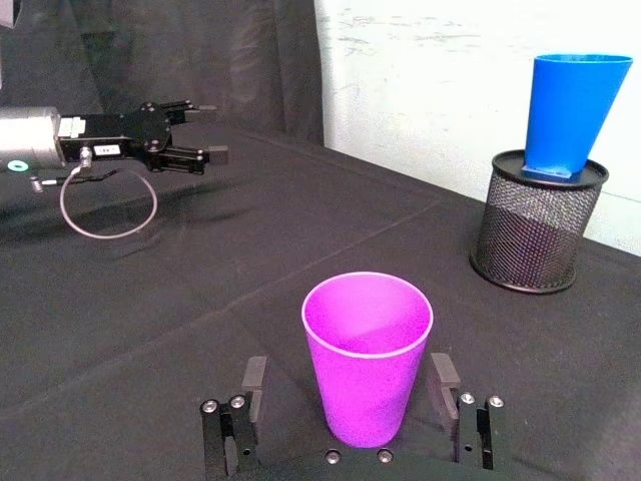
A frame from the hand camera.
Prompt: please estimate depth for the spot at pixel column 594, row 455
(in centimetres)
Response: 20.9 centimetres

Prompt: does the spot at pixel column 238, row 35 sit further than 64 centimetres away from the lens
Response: yes

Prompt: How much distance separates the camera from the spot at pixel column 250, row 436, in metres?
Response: 0.127 metres

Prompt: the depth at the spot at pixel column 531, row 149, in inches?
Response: 12.4 inches

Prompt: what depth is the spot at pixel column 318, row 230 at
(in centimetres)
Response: 43.6 centimetres

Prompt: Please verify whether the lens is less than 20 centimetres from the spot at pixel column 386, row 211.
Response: no

